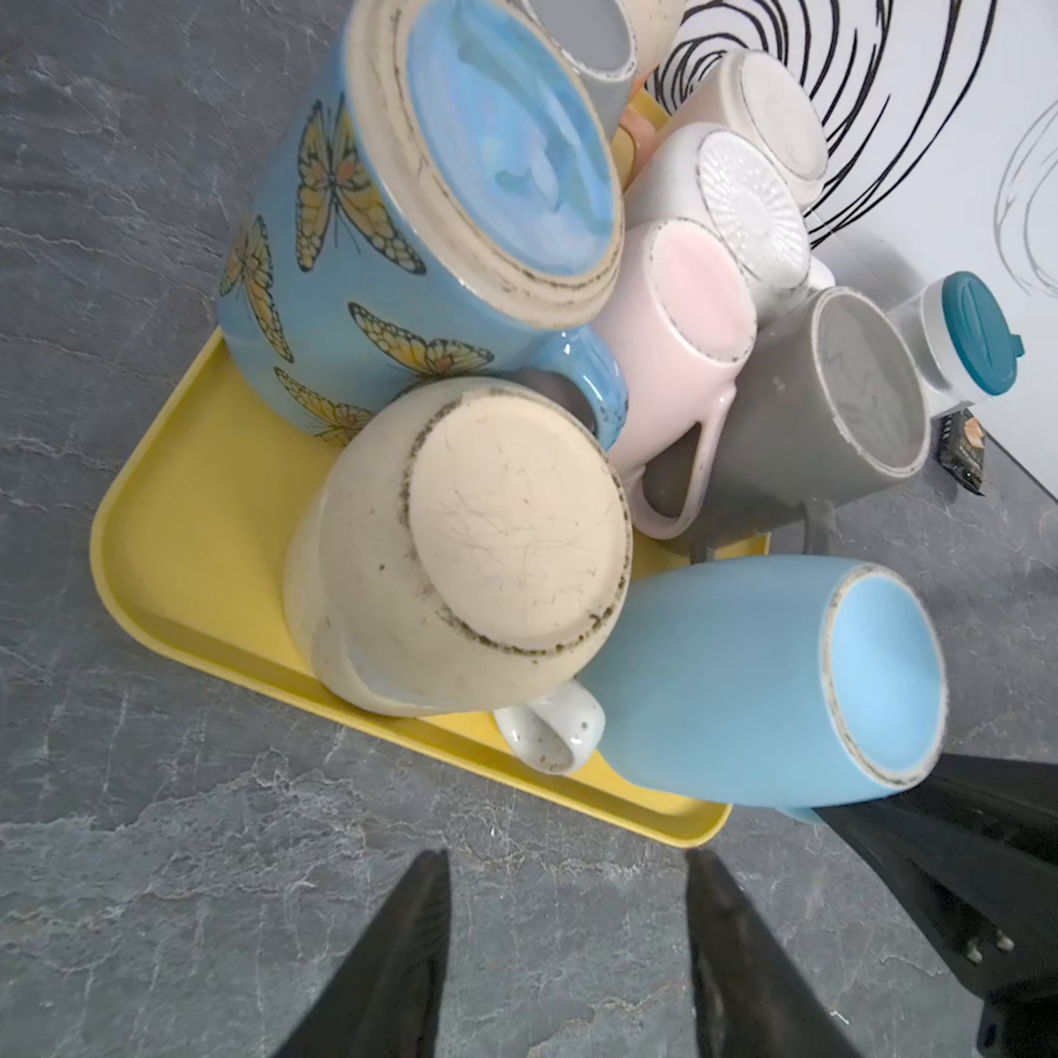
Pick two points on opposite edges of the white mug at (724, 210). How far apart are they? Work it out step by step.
Actual size: about 8.6 cm
Edge pixels: (653, 157), (808, 273)
Apparent size = sqrt((808 - 653)^2 + (273 - 157)^2) = 194 px
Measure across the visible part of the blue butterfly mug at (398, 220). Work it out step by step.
Actual size: about 10.2 cm
Edge pixels: (245, 218), (621, 225)
Apparent size = sqrt((621 - 245)^2 + (225 - 218)^2) = 376 px
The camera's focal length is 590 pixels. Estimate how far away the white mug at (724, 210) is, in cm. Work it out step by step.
Depth = focal length * actual size / apparent size = 590 * 8.6 / 194 = 26.2 cm
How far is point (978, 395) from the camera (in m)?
0.407
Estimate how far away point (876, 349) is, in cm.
23.7
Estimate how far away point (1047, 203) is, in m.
0.433
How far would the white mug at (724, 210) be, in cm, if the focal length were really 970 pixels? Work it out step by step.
Depth = focal length * actual size / apparent size = 970 * 8.6 / 194 = 43.0 cm
